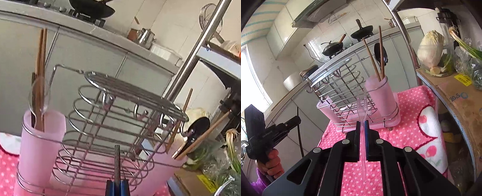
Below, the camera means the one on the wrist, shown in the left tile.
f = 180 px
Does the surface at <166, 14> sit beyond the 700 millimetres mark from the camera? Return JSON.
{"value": true}
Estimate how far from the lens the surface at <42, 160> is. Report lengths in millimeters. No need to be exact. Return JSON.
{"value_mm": 222}
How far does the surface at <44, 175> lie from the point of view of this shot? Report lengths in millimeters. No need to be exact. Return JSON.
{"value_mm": 238}
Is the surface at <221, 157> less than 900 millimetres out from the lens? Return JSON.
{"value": true}
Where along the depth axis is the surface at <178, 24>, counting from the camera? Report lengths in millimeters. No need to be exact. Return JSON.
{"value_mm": 1299}
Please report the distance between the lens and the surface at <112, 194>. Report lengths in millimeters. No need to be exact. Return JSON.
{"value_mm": 94}
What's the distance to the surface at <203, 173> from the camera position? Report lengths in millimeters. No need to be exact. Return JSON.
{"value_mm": 570}
